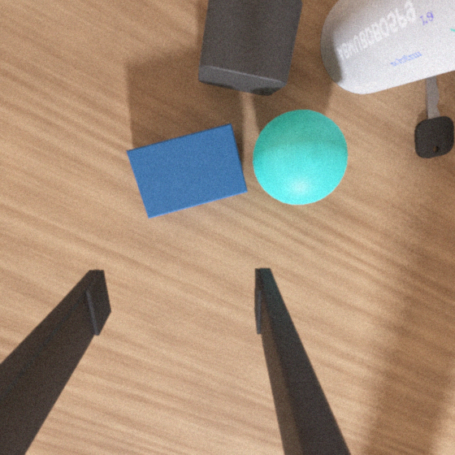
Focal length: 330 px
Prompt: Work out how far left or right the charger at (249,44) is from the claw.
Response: right by 0.027 m

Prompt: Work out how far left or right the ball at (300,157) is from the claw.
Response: right by 0.051 m

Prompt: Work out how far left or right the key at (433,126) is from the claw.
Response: right by 0.141 m

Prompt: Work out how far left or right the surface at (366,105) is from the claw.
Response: right by 0.099 m

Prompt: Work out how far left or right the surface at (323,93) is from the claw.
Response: right by 0.073 m

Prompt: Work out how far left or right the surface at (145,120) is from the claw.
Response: left by 0.028 m

